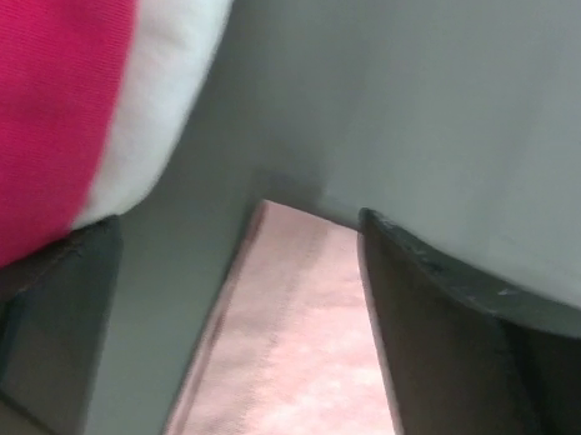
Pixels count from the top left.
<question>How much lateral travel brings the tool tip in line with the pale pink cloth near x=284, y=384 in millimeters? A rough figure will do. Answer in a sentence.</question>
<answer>Relative to the jaws, the side-to-side position of the pale pink cloth near x=284, y=384 is 18mm right.</answer>
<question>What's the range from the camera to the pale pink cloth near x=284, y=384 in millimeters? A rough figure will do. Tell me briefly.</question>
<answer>The pale pink cloth near x=284, y=384 sits 177mm from the camera.</answer>
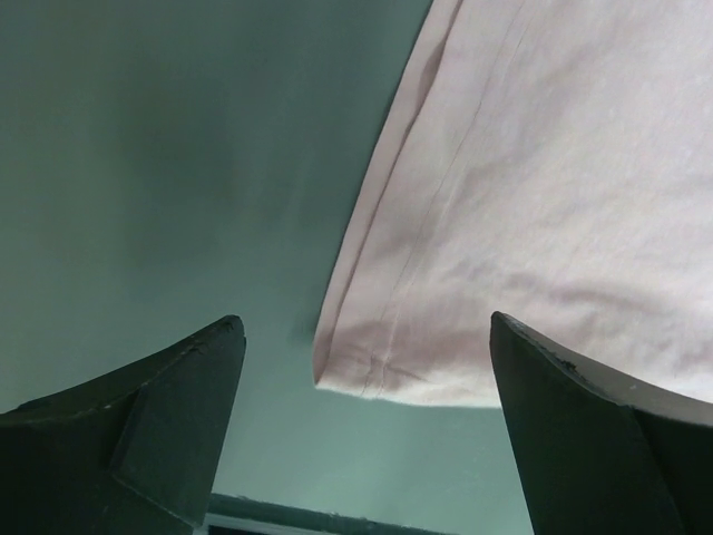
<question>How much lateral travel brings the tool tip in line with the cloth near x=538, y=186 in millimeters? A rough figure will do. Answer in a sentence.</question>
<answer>Relative to the jaws, the side-to-side position of the cloth near x=538, y=186 is 69mm right.</answer>
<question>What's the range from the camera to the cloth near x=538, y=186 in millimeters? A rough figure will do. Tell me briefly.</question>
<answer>The cloth near x=538, y=186 sits 174mm from the camera.</answer>
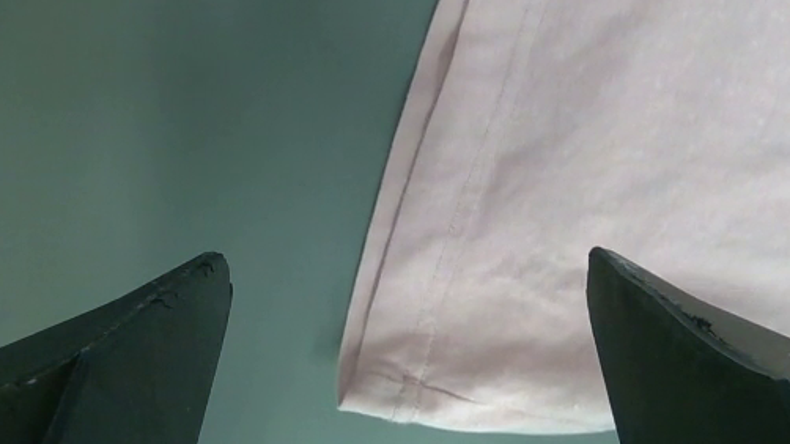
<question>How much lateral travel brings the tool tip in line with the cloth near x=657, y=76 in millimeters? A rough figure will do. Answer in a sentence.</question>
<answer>Relative to the jaws, the side-to-side position of the cloth near x=657, y=76 is 86mm right.</answer>
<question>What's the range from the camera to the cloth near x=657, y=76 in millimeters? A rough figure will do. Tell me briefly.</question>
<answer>The cloth near x=657, y=76 sits 210mm from the camera.</answer>
